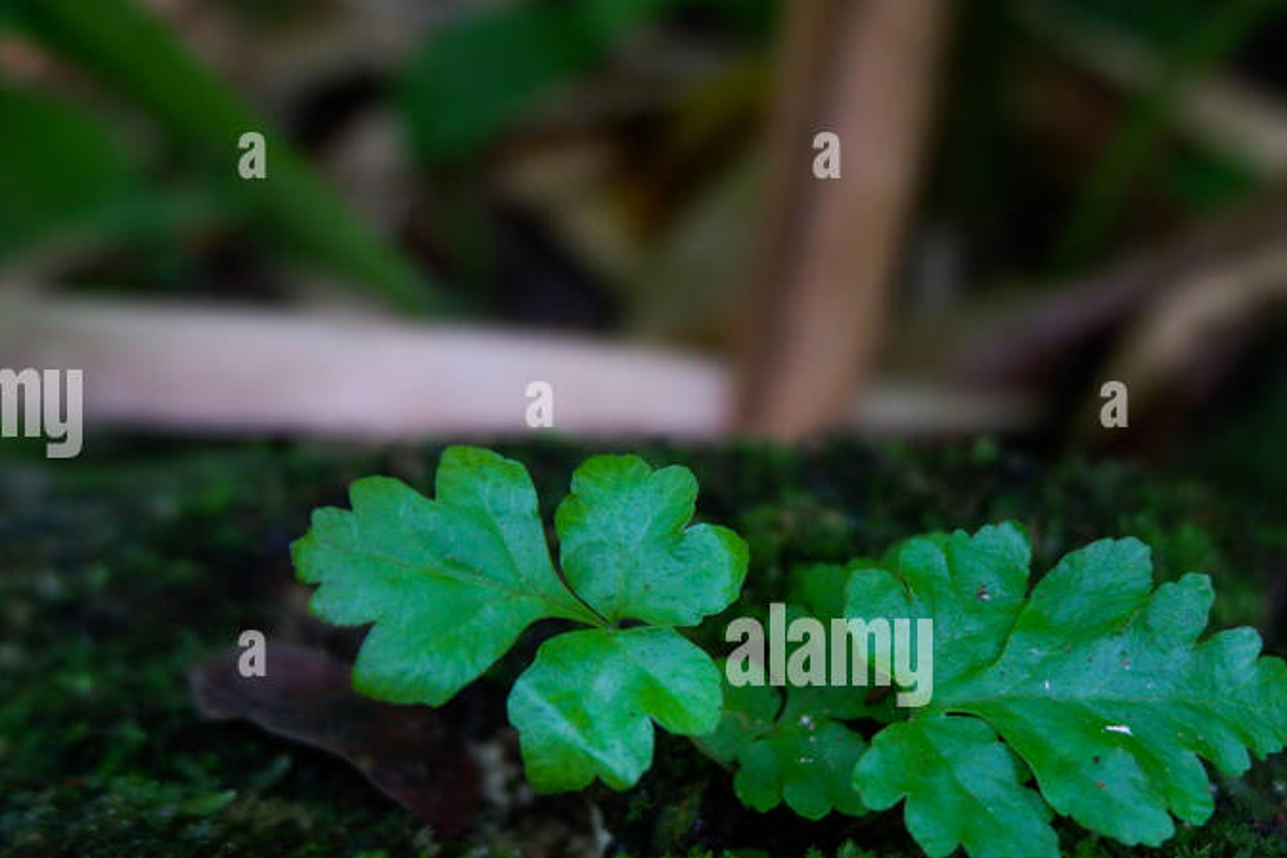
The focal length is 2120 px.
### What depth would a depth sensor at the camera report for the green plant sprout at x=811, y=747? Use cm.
13.3 centimeters

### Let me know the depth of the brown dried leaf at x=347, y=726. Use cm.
14.3 centimeters

